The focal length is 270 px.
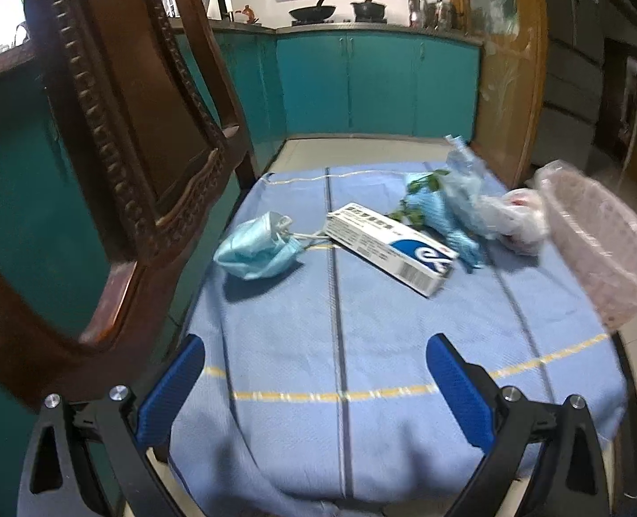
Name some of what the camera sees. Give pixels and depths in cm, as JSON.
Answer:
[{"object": "crumpled blue face mask", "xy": [258, 249], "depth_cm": 23.4}]

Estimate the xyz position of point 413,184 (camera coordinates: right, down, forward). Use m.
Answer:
(0.113, -0.088, 0.303)

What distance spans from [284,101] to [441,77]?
1027 mm

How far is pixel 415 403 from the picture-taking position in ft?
0.530

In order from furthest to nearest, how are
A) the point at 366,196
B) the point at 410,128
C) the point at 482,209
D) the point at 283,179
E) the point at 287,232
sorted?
1. the point at 410,128
2. the point at 283,179
3. the point at 366,196
4. the point at 287,232
5. the point at 482,209

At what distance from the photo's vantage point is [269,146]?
54.45 inches

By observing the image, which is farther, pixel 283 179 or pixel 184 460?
pixel 283 179

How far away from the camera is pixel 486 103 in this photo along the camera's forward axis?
4.109 feet

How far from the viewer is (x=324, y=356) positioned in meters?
0.197

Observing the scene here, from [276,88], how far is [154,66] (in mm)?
1498

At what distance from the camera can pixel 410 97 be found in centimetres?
144.9

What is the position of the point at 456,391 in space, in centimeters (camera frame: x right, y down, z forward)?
(5.0, 4.8, 8.1)

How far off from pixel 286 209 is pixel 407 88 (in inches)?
62.00

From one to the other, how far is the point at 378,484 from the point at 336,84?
1.811m

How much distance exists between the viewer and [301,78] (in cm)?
144.6

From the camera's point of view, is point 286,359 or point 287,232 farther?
point 287,232

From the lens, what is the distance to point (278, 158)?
153.4 centimetres

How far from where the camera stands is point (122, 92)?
5.15 inches
